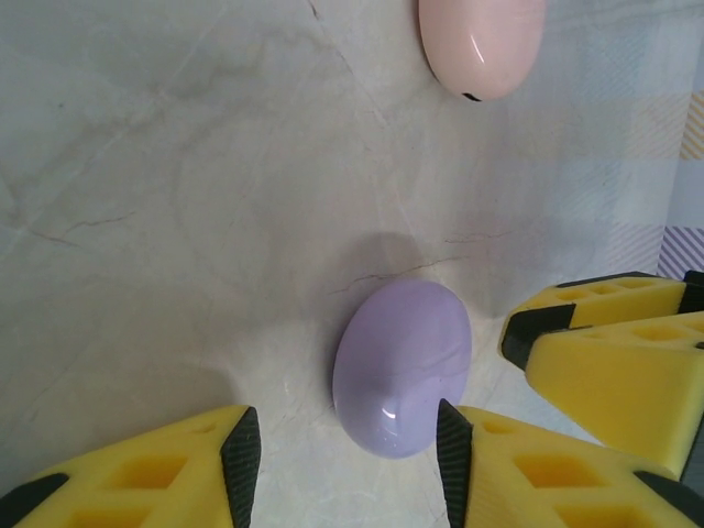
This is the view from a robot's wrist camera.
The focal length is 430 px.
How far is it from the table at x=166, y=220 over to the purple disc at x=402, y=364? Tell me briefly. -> Approximately 6.2cm.
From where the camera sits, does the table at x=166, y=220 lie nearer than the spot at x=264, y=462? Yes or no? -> Yes
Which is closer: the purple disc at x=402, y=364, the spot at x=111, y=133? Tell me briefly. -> the spot at x=111, y=133
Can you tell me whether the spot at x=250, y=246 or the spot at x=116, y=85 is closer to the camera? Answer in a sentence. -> Pretty sure it's the spot at x=116, y=85.
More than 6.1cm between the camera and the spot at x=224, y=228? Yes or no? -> Yes
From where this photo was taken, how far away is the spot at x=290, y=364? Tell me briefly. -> About 10.4cm from the camera.
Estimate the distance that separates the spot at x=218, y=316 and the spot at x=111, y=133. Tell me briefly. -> Estimated: 3.8cm.
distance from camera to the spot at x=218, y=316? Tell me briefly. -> About 8.7cm.
